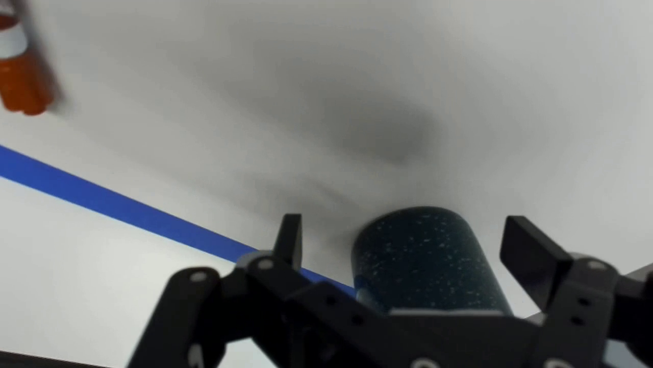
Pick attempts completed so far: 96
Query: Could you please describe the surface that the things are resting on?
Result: They are on a plain, pale surface with a blue stripe across it.
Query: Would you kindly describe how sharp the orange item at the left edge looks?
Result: Slightly blurry
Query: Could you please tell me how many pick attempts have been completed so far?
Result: So far, 96 pick attempts have been completed.
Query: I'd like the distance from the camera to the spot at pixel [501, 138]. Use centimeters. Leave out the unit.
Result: 21.6
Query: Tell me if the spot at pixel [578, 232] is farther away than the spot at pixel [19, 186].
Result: Yes.
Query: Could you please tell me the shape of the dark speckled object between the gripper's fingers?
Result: Roughly cylindrical, with rounded edges
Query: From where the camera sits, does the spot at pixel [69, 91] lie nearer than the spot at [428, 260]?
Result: Yes.
